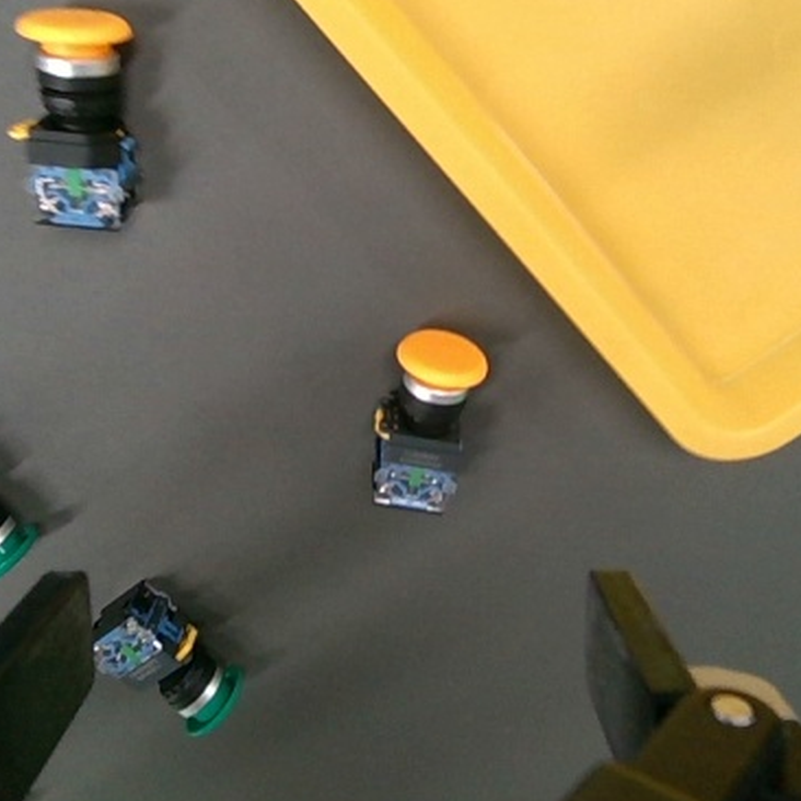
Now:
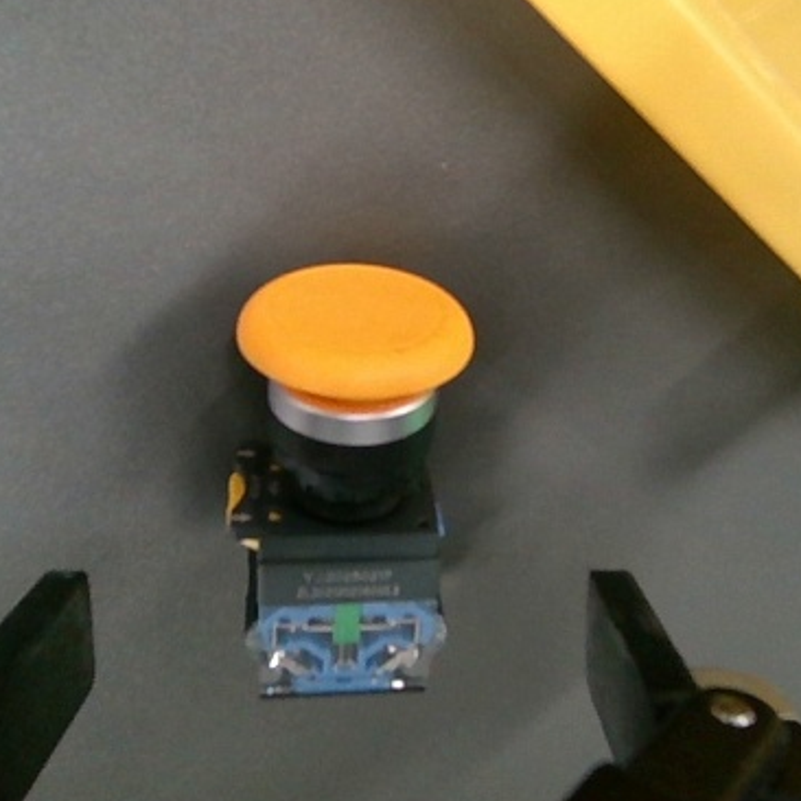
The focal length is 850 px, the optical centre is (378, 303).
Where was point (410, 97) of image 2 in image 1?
[478, 270]
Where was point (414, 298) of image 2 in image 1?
[467, 350]
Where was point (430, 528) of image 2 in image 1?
[457, 443]
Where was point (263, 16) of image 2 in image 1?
[427, 234]
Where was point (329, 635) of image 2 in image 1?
[407, 481]
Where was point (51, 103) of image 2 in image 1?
[339, 252]
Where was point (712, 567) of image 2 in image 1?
[584, 497]
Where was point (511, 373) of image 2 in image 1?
[502, 387]
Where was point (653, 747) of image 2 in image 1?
on the gripper
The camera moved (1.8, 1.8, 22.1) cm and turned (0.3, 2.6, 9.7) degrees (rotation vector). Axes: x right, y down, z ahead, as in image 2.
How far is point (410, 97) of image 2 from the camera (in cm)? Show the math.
Match in image 1: (478, 270)
Lens distortion: small
Corrected for the turn = (478, 270) rotated by (-0.3, -2.6, -9.7) degrees = (433, 262)
Shift in y = 262 − 97 = 165 px
Pixels from centre = 262 − 303 = -41 px
Depth = (focal length × move down − pixels from centre × move ahead) / shift = (850 × 1.8 − (-41) × 22.1) / 165 = (1530 − (-906.1)) / 165 = 2436.1 / 165 = 14.8 cm
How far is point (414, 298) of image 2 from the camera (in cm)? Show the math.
Match in image 1: (467, 350)
Lens distortion: small
Corrected for the turn = (467, 350) rotated by (-0.3, -2.6, -9.7) degrees = (435, 342)
Shift in y = 342 − 298 = 44 px
Pixels from centre = 342 − 303 = 39 px
Depth = (focal length × move down − pixels from centre × move ahead) / shift = (850 × 1.8 − 39 × 22.1) / 44 = (1530 − 861.9) / 44 = 668.1 / 44 = 15.2 cm
